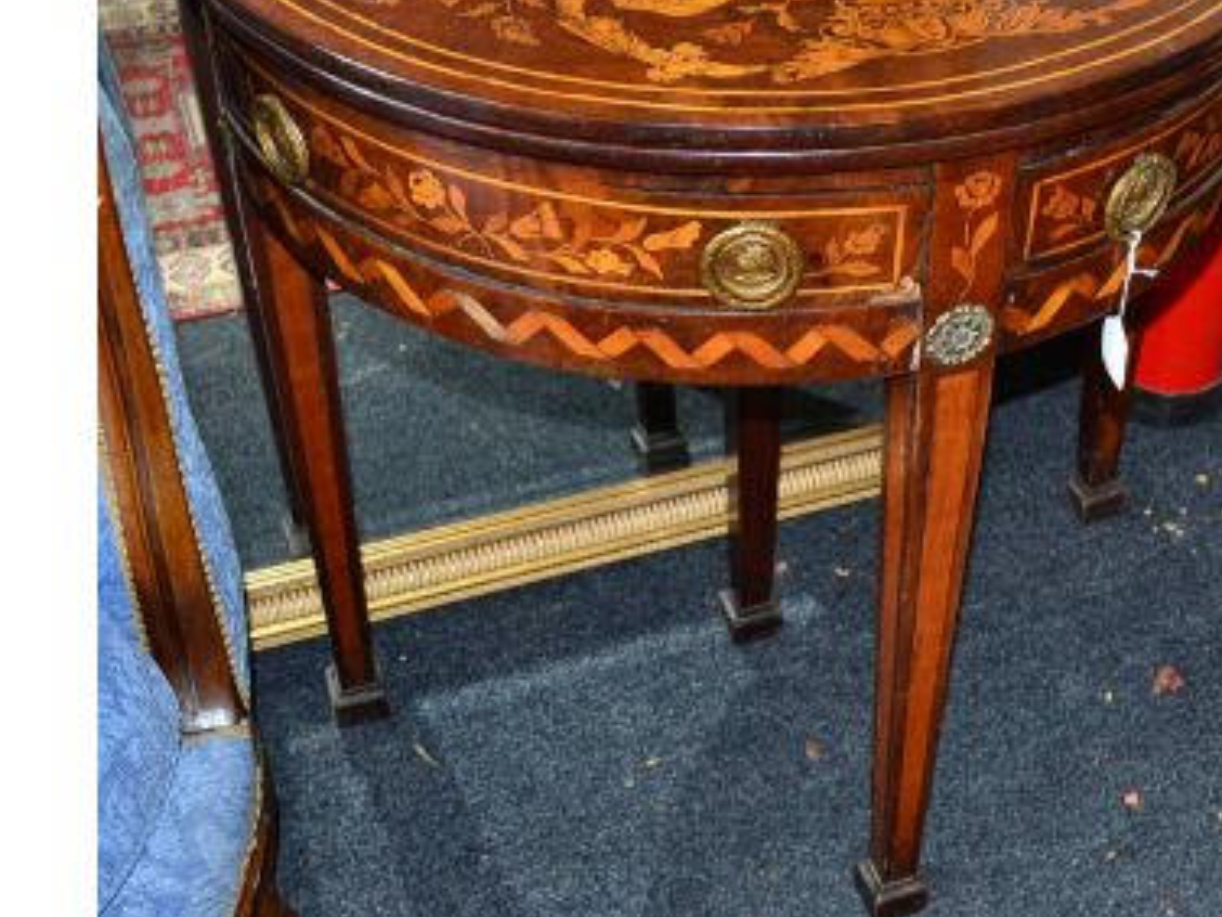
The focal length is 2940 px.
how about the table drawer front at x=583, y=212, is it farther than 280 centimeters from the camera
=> no
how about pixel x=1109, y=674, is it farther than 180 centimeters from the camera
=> yes
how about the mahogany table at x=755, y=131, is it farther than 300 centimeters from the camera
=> no
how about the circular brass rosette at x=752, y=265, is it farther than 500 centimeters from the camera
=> no
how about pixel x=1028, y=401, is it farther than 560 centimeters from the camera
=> no
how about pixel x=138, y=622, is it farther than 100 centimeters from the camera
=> yes
